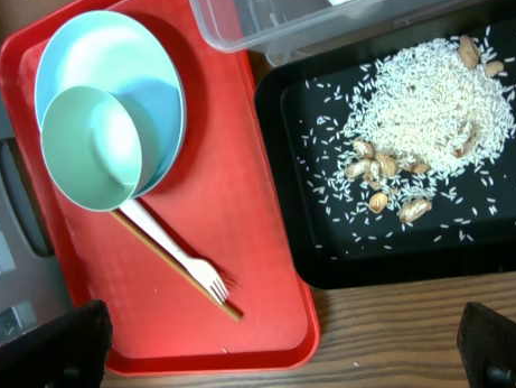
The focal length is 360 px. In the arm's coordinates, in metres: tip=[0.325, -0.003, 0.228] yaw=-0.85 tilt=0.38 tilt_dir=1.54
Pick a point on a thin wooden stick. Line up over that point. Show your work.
Thin wooden stick: pixel (139, 234)
Spot straight below the gripper: (360, 180)
Offset right in the picture ≈ -0.236 m
Offset up in the picture ≈ -0.073 m
Picture right, in the arm's axes = (cos(yaw), sin(yaw)) = (cos(-0.85), sin(-0.85)) = (0.660, -0.751)
Picture up, in the arm's axes = (-sin(yaw), cos(yaw)) = (0.751, 0.660)
Move = offset right × picture right + offset up × picture up = -0.236 × (0.660, -0.751) + (-0.073) × (0.751, 0.660) = (-0.211, 0.129) m
New position = tip + move = (0.325, -0.003) + (-0.211, 0.129) = (0.114, 0.126) m
Distance to move = √((-0.211)² + 0.129²) = 0.247 m
Lined up before the move (within 0.02 m)? 0.247 ≥ 0.02, so no
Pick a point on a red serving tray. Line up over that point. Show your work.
Red serving tray: pixel (214, 201)
Spot straight below the gripper: (360, 180)
Offset right in the picture ≈ -0.143 m
Offset up in the picture ≈ -0.028 m
Picture right, in the arm's axes = (cos(yaw), sin(yaw)) = (cos(-0.85), sin(-0.85)) = (0.660, -0.751)
Picture up, in the arm's axes = (-sin(yaw), cos(yaw)) = (0.751, 0.660)
Move = offset right × picture right + offset up × picture up = -0.143 × (0.660, -0.751) + (-0.028) × (0.751, 0.660) = (-0.115, 0.089) m
New position = tip + move = (0.325, -0.003) + (-0.115, 0.089) = (0.210, 0.086) m
Distance to move = √((-0.115)² + 0.089²) = 0.145 m
Lined up before the move (within 0.02 m)? 0.145 ≥ 0.02, so no
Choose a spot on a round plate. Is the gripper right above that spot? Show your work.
Round plate: pixel (104, 55)
Spot straight below the gripper: (360, 180)
Offset right in the picture ≈ -0.259 m
Offset up in the picture ≈ 0.116 m
Picture right, in the arm's axes = (cos(yaw), sin(yaw)) = (cos(-0.85), sin(-0.85)) = (0.660, -0.751)
Picture up, in the arm's axes = (-sin(yaw), cos(yaw)) = (0.751, 0.660)
Move = offset right × picture right + offset up × picture up = -0.259 × (0.660, -0.751) + 0.116 × (0.751, 0.660) = (-0.084, 0.271) m
New position = tip + move = (0.325, -0.003) + (-0.084, 0.271) = (0.241, 0.268) m
Distance to move = √((-0.084)² + 0.271²) = 0.284 m
Lined up (within 0.02 m)? 0.284 ≥ 0.02, so no
